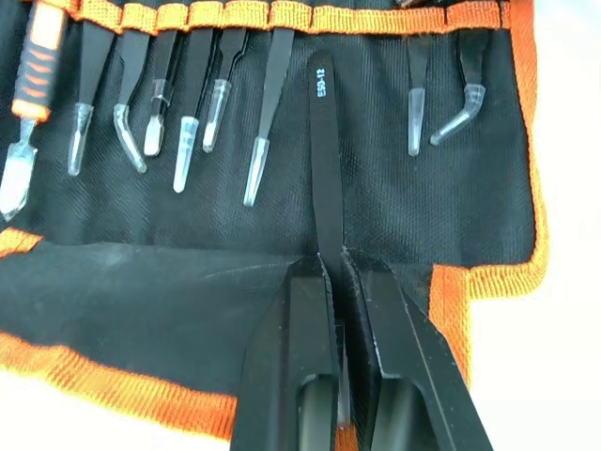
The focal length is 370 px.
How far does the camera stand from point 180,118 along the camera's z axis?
0.132 m

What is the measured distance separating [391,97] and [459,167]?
0.033m

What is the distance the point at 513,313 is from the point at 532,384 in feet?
0.061

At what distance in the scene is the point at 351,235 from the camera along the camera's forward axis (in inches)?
4.25

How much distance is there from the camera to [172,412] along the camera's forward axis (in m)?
0.096

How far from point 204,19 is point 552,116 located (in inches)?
4.84

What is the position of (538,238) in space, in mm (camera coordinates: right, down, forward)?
(68, 4, 104)

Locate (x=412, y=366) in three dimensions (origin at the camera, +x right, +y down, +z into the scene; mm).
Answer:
(18, 23, 60)

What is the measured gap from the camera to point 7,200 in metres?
0.122

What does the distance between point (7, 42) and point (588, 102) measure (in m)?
0.202

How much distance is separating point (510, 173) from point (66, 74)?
0.157m

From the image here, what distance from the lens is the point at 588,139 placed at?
0.356 ft

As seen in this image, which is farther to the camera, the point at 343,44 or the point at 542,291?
the point at 343,44

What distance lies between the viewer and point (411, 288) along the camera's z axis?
0.103 meters

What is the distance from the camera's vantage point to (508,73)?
0.122 m

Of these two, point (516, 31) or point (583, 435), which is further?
point (516, 31)

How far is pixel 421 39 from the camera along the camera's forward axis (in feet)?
0.425

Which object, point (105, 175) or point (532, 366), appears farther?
point (105, 175)

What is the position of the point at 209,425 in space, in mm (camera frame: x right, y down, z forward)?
(-23, 51, 93)

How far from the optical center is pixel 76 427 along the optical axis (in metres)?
0.099
